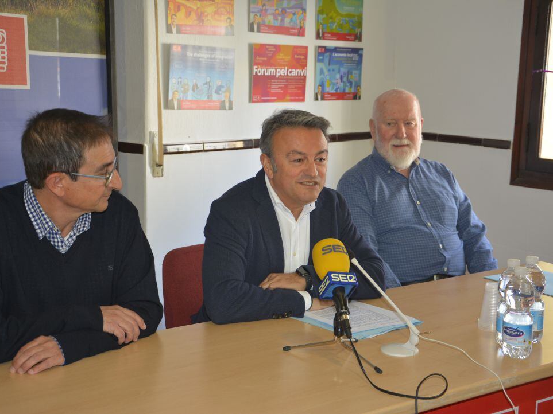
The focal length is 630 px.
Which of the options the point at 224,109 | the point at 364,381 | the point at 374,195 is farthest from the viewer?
the point at 224,109

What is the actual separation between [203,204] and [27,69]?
116cm

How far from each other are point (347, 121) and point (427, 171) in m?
1.32

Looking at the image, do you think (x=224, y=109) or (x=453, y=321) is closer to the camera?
(x=453, y=321)

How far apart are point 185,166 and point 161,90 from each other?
0.43 meters

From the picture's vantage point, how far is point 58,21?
3.11m

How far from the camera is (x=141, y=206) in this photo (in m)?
3.35

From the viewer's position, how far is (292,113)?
2.25m

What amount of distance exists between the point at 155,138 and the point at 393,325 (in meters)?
1.86

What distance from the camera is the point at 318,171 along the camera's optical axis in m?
2.23

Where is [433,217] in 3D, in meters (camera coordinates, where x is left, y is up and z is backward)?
(-0.75, -0.05, -3.01)

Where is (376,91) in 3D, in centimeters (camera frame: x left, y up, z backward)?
(-72, 83, -453)

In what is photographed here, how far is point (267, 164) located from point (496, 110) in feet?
7.52

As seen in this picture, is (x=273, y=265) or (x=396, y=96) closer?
(x=273, y=265)

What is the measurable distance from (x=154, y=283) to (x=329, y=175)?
2479mm

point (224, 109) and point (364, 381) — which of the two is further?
point (224, 109)

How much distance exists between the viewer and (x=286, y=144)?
2219mm

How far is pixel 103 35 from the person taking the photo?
131 inches

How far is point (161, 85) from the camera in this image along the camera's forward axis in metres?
3.30

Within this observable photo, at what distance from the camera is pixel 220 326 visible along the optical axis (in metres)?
1.92

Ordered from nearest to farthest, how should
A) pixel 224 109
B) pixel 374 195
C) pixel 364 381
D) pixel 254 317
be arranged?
1. pixel 364 381
2. pixel 254 317
3. pixel 374 195
4. pixel 224 109

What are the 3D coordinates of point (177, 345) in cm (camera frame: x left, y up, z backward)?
(28, -39, -175)

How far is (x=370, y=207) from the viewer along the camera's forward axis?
9.69ft
